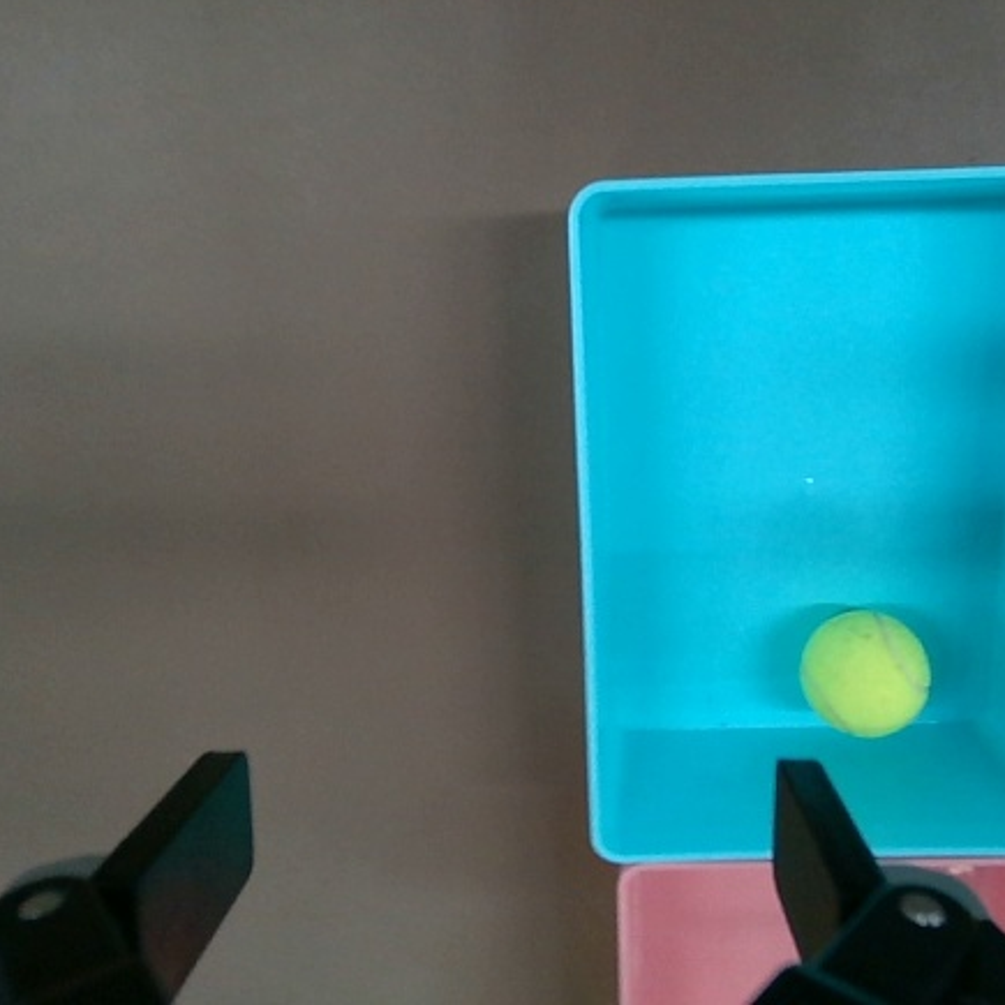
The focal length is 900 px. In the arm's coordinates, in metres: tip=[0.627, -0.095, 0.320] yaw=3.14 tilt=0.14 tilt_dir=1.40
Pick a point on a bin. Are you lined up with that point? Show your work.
Bin: pixel (585, 497)
Spot straight below the gripper: (565, 412)
Gap right in the image: about 0.011 m
Gap up in the image: about -0.016 m
Image right, in the arm's axes = (cos(yaw), sin(yaw)) = (cos(3.14), sin(3.14)) = (-1.000, 0.002)
Image up, in the arm's axes = (-sin(yaw), cos(yaw)) = (-0.002, -1.000)
Move = gap right * image right + gap up * image up = 0.011 * (-1.000, 0.002) + (-0.016) * (-0.002, -1.000) = (-0.011, 0.016) m
Target = tip + move = (0.627, -0.095) + (-0.011, 0.016) = (0.616, -0.079) m
Distance to move = sqrt((-0.011)^2 + 0.016^2) = 0.019 m
Lined up (within 0.02 m)? 0.019 < 0.02, so yes
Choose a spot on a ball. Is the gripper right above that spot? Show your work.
Ball: pixel (862, 671)
Spot straight below the gripper: (565, 412)
Gap right in the image: about 0.151 m
Gap up in the image: about -0.126 m
Image right, in the arm's axes = (cos(yaw), sin(yaw)) = (cos(3.14), sin(3.14)) = (-1.000, 0.002)
Image up, in the arm's axes = (-sin(yaw), cos(yaw)) = (-0.002, -1.000)
Move = gap right * image right + gap up * image up = 0.151 * (-1.000, 0.002) + (-0.126) * (-0.002, -1.000) = (-0.151, 0.126) m
Target = tip + move = (0.627, -0.095) + (-0.151, 0.126) = (0.476, 0.031) m
Distance to move = sqrt((-0.151)^2 + 0.126^2) = 0.197 m
Lined up (within 0.02 m)? 0.197 >= 0.02, so no
